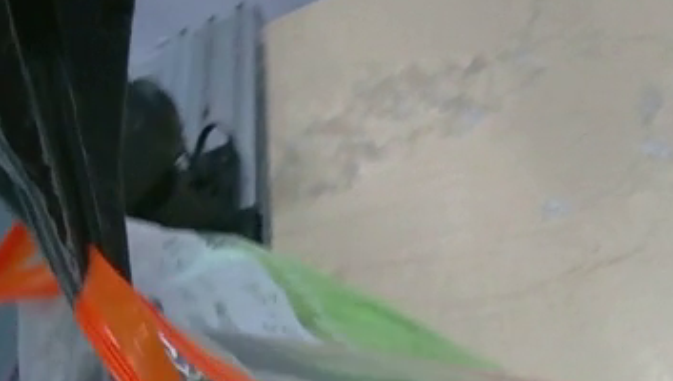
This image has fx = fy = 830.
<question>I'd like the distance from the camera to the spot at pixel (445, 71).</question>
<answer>Approx. 60.1 cm</answer>
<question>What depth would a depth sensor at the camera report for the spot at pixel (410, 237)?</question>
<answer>Approx. 50.8 cm</answer>
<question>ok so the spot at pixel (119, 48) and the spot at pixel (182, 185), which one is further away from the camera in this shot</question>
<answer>The spot at pixel (182, 185)</answer>
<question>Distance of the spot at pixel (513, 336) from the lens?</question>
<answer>Approx. 42.7 cm</answer>
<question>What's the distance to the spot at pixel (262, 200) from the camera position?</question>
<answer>Approx. 59.1 cm</answer>
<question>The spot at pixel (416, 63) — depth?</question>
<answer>Approx. 62.1 cm</answer>
